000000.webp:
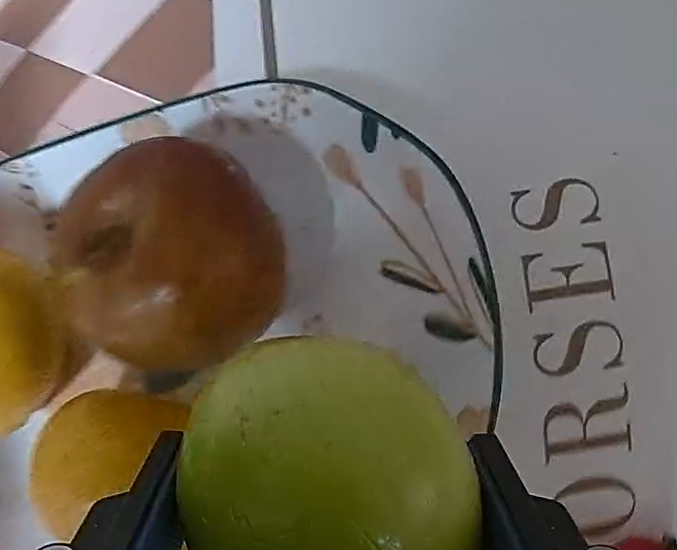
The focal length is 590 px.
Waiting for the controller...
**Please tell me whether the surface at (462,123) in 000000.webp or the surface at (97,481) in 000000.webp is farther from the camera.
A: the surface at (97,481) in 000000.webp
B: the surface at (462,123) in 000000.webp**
B

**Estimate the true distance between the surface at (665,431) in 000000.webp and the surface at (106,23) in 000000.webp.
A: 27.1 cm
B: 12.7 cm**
A

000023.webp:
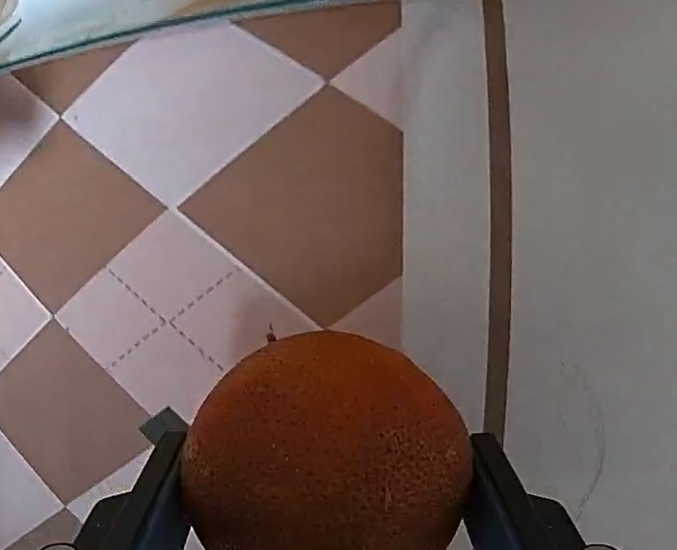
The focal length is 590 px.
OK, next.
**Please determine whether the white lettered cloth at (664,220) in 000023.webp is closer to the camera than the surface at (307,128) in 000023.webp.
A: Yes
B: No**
A

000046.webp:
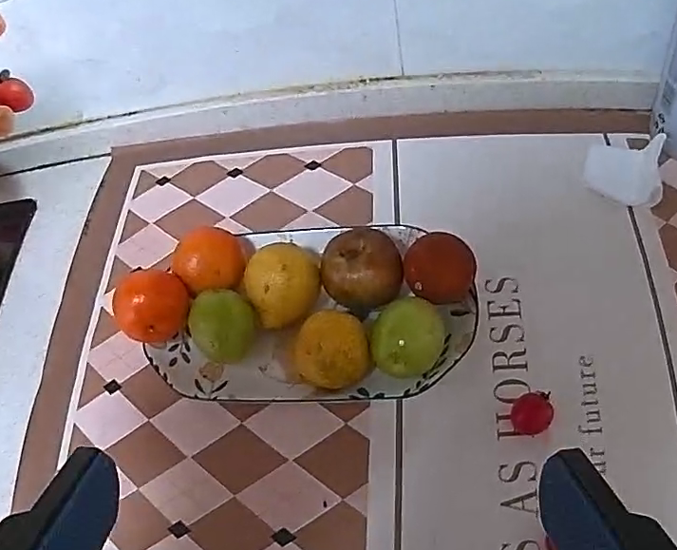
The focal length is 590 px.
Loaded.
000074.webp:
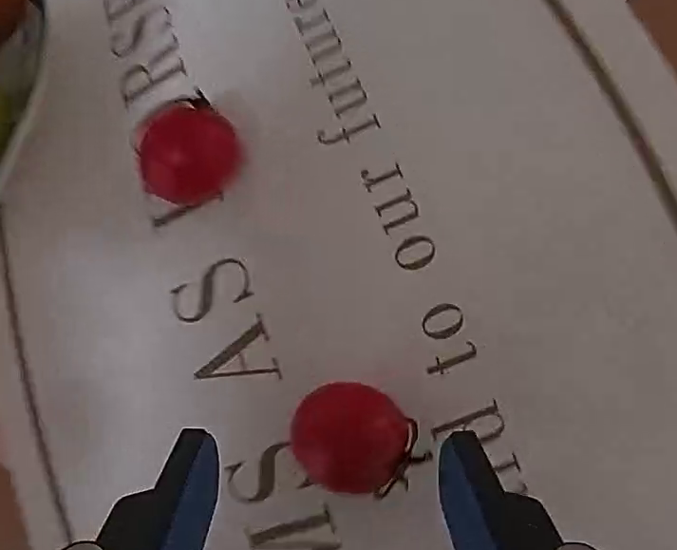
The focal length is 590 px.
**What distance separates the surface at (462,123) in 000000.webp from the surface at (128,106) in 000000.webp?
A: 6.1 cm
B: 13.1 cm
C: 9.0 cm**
B

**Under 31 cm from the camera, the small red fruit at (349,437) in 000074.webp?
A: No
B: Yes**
B

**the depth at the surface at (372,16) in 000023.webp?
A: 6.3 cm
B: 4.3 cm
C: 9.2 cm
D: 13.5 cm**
D

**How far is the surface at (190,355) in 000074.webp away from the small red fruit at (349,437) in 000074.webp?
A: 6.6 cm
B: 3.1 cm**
A

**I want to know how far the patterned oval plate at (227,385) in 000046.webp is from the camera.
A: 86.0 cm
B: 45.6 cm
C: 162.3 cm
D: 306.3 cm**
B

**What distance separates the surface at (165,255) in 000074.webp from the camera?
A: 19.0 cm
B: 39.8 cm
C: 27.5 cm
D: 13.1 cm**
A

